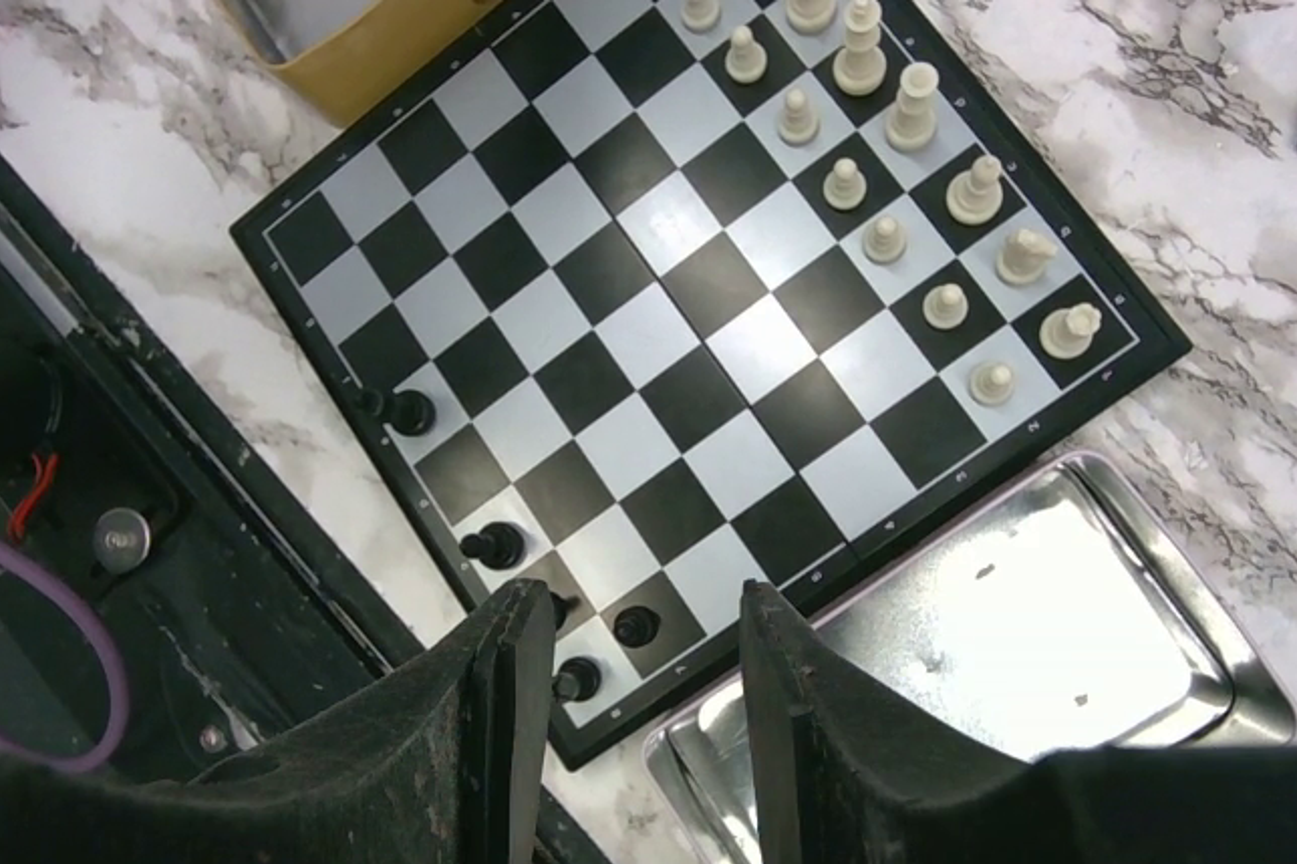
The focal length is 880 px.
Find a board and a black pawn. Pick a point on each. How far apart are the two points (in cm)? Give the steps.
Board: at (558, 252), depth ≈ 35.5 cm
Black pawn: at (494, 544), depth ≈ 34.3 cm
Gap across the image ≈ 12.0 cm
Depth gap = 35.5 − 34.3 = 1.2 cm
Straight-line distance = √(gap across the image² + depth gap²) = √(12.0² + 1.2²) = 12.1 cm
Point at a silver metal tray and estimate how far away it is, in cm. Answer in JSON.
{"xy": [1050, 633], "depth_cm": 32.7}
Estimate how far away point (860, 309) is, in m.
0.33
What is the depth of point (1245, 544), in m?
0.32
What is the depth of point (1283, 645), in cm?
31.5
